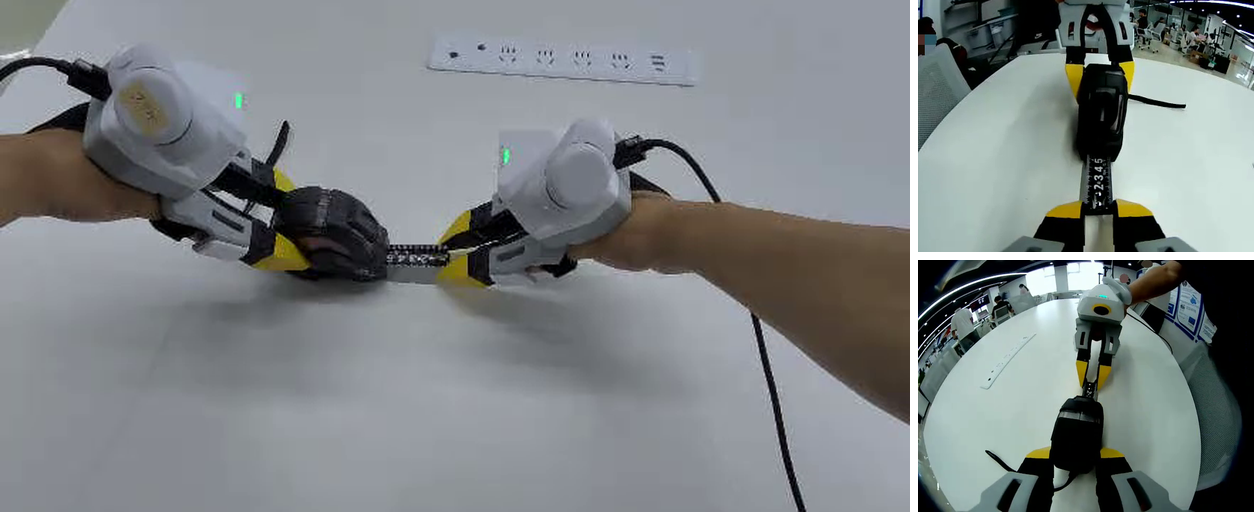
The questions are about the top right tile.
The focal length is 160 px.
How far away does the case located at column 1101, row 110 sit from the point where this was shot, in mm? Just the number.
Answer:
136
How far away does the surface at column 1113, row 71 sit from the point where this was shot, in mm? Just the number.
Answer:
146
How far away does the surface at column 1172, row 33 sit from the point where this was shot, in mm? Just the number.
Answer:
4029
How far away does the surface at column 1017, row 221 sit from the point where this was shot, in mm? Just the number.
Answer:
114
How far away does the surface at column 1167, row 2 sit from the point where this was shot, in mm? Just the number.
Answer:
3760
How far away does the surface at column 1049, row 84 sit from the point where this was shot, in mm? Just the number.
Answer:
310
